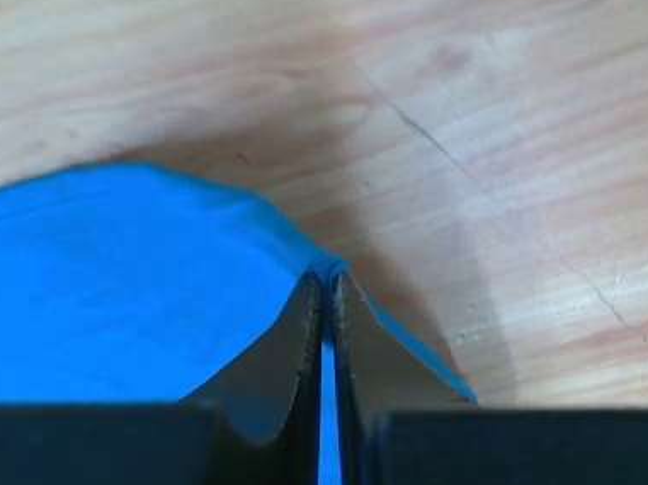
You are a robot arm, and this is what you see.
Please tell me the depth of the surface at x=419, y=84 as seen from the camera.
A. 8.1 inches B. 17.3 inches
A
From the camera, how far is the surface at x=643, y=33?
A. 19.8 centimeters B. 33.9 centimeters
A
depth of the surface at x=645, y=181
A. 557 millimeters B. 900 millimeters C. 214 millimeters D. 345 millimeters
C
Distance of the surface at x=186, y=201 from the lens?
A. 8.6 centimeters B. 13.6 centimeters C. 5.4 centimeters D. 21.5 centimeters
D
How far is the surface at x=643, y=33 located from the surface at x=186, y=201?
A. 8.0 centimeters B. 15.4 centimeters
B
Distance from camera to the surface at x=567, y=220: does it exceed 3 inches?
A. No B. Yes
B
